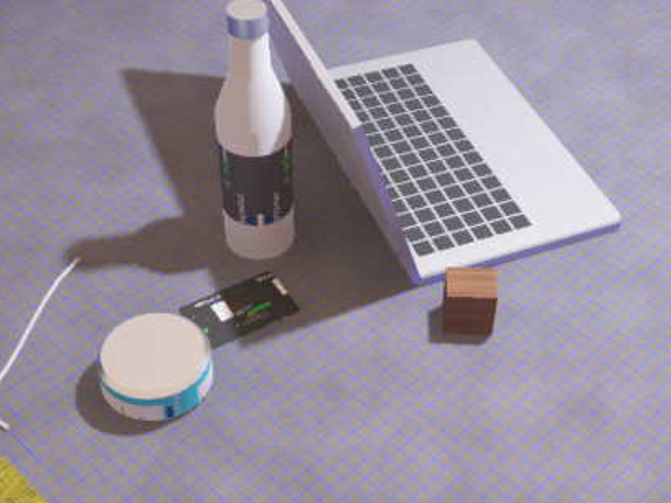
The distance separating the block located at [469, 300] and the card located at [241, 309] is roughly 18.9 centimeters.
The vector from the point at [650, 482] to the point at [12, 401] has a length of 48.2 centimeters.
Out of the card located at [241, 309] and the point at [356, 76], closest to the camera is the card located at [241, 309].
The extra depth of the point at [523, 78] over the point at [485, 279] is 27.3 centimeters.
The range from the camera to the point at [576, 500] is 79.7 centimeters.
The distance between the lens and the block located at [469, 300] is 88.2 centimeters.
